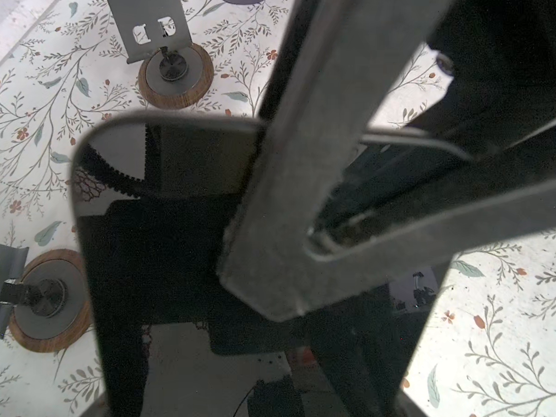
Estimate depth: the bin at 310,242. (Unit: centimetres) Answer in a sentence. No bin in view, so I can't say.
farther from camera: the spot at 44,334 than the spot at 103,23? No.
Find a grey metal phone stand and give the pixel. 151,4
